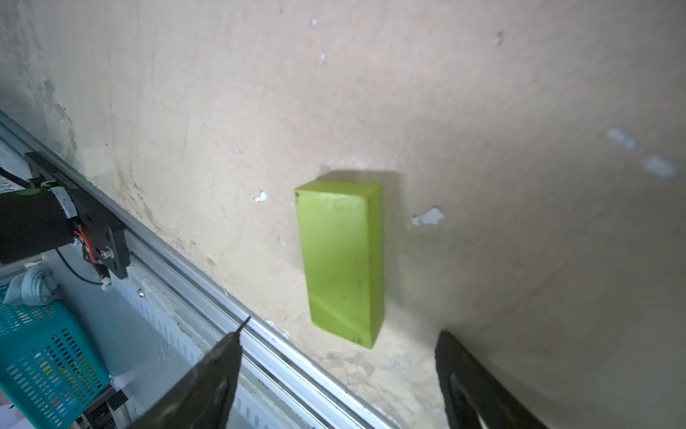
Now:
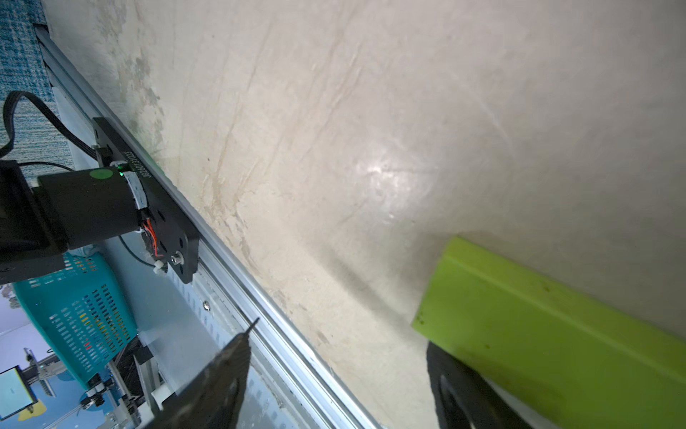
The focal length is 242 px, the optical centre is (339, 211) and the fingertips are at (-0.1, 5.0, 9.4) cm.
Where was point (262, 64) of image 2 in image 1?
[111, 45]
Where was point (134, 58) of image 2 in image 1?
[42, 82]
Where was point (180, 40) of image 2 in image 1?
[64, 52]
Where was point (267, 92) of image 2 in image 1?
[120, 66]
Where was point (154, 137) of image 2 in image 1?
[71, 147]
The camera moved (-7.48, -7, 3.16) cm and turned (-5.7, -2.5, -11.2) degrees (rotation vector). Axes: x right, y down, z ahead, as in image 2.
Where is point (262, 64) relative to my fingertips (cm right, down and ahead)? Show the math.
In image 1: (111, 45)
Lens distortion: small
Corrected for the turn = (111, 45) rotated by (5.7, 2.5, 11.2) degrees = (152, -29)
Parallax in x = 152 - 262 = -110 px
Pixels from centre = 152 - 339 = -187 px
Depth = (focal length * move right - pixels from centre * move ahead) / parallax = (242 * (-7.48) - (-187) * 3.16) / (-110) = (-1810.16 - (-590.92)) / (-110) = -1219.24 / (-110) = 11.1 cm
Right of the camera: about -3.5 cm
Down from the camera: about -6.3 cm
From the fingertips = (right, down, depth) - fingertips = (-3.5, -6.3, 11.1) - (-0.1, 5.0, 9.4) = (-3.4, -11.3, 1.7) cm
Is that point where the fingertips would close? no
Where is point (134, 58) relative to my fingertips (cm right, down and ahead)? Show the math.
In image 1: (42, 82)
Lens distortion: small
Corrected for the turn = (42, 82) rotated by (5.7, 2.5, 11.2) degrees = (80, 0)
Parallax in y = 0 - 58 = -58 px
Pixels from centre = 0 - 211 = -211 px
Depth = (focal length * move down - pixels from centre * move ahead) / parallax = (242 * (-7) - (-211) * 3.16) / (-58) = (-1694 - (-666.76)) / (-58) = -1027.24 / (-58) = 17.7 cm
Right of the camera: about -15.0 cm
Down from the camera: about -10.5 cm
From the fingertips = (right, down, depth) - fingertips = (-15.0, -10.5, 17.7) - (-0.1, 5.0, 9.4) = (-14.9, -15.5, 8.3) cm
Is that point where the fingertips would close? no
